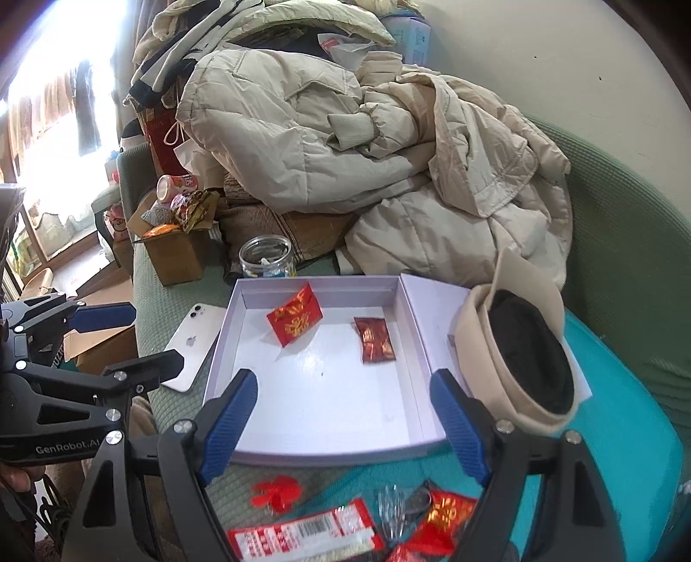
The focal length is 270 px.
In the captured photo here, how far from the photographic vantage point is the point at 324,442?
24.4cm

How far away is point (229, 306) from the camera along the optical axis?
302 millimetres

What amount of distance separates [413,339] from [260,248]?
25.5 cm

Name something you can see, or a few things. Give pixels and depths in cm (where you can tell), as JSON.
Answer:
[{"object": "dark red packet", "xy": [376, 340], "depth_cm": 33.1}, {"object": "beige hat", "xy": [515, 349], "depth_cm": 22.3}, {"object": "glass jar", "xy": [267, 258]}, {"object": "white box", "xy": [240, 362]}, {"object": "bright red packet", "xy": [296, 317], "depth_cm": 31.8}]

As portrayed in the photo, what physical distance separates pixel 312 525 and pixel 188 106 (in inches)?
19.89

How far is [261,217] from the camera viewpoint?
417 millimetres

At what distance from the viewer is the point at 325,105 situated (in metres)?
0.36

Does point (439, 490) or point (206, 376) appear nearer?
point (439, 490)

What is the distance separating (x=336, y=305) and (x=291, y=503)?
0.871ft

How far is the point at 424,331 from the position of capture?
0.928 ft

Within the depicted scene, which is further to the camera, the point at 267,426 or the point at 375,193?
the point at 375,193

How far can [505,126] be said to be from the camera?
33.8cm

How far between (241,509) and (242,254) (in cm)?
32.2

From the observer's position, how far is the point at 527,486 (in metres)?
0.19

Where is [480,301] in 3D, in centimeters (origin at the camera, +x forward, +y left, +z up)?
(28.6, -16.3, -0.4)

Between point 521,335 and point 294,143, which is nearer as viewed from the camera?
point 521,335

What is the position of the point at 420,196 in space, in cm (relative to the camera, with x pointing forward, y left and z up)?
(38.2, -12.2, 16.0)

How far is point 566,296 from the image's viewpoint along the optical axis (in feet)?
1.30
